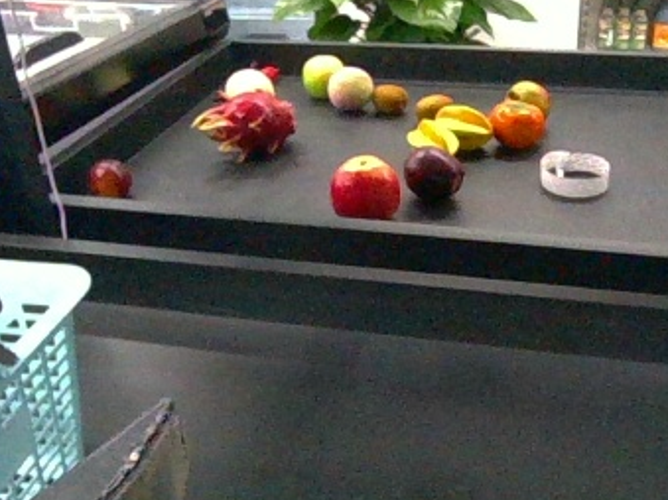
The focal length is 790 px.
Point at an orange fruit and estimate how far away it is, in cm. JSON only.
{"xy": [517, 121], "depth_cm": 126.7}
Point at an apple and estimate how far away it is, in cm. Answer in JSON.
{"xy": [365, 184], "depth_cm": 106.6}
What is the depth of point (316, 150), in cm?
129.9
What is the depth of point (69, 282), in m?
0.60
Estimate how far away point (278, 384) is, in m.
0.78
